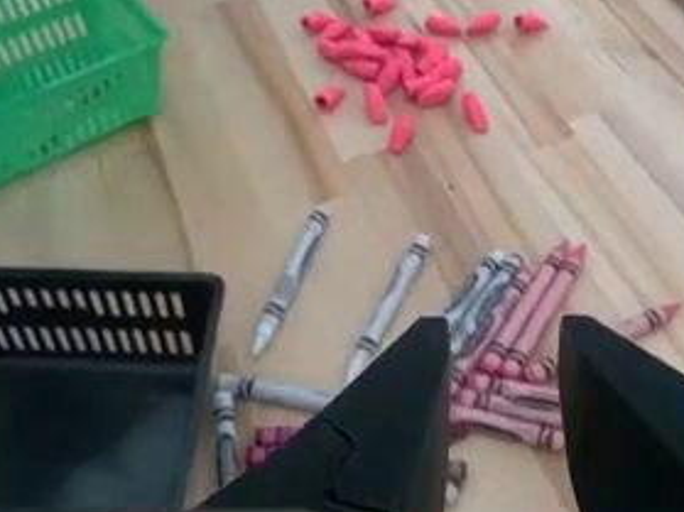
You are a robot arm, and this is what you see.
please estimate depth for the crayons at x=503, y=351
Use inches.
14.6in

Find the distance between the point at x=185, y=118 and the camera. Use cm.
48.1cm

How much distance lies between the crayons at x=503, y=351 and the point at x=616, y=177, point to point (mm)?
140mm

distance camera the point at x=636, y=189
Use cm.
43.5cm

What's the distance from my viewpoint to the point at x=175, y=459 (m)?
0.351m

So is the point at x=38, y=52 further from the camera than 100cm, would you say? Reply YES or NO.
NO

